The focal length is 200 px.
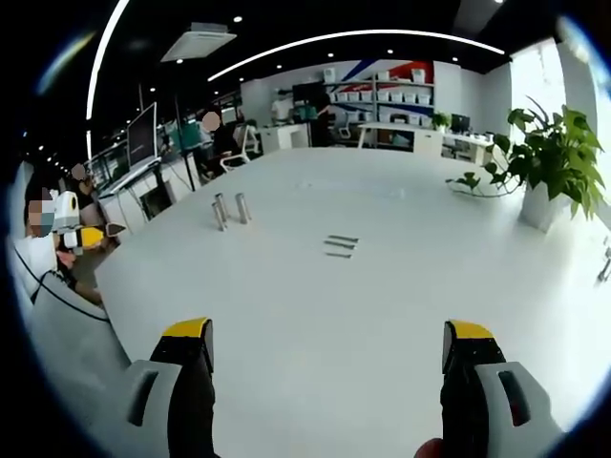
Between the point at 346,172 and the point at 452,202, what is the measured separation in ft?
1.195

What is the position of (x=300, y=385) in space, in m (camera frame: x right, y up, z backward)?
(-0.017, -0.148, -0.153)

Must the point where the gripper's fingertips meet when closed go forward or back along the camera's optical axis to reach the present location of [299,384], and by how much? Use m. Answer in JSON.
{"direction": "forward", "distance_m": 0.029}

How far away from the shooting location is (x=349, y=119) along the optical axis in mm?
4945

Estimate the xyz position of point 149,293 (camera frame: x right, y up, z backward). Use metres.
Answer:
(-0.299, -0.107, -0.252)

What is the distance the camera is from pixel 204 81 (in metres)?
1.378

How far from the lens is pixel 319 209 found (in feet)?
1.467

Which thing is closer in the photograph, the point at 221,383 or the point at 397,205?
the point at 221,383

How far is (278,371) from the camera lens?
0.546 feet

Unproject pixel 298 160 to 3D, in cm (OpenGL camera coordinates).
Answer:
(-8.9, 32.7, -87.1)

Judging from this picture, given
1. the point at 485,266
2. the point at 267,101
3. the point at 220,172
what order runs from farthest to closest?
1. the point at 267,101
2. the point at 220,172
3. the point at 485,266

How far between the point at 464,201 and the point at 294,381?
55.6cm

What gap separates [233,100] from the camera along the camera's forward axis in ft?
15.016

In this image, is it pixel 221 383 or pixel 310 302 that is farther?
pixel 310 302

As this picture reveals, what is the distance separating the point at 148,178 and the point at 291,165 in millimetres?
1695

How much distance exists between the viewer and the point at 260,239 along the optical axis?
0.366 meters

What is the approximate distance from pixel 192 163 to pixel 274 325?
2281mm

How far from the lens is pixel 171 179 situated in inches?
66.88

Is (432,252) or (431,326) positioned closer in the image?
(431,326)

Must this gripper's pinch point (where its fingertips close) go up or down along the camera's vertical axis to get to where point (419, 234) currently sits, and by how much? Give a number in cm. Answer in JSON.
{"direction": "up", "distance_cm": 5.9}

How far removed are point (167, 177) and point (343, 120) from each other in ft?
15.771

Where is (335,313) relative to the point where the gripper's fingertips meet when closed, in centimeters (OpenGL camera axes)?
(1.7, -3.4, -10.0)

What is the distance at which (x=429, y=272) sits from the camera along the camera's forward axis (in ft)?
0.853

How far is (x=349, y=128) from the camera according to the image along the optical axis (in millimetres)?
4423

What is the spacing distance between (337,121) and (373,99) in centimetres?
120.7

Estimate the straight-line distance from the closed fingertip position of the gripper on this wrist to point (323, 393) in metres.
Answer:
0.091

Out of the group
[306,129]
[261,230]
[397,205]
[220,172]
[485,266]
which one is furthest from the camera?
[306,129]
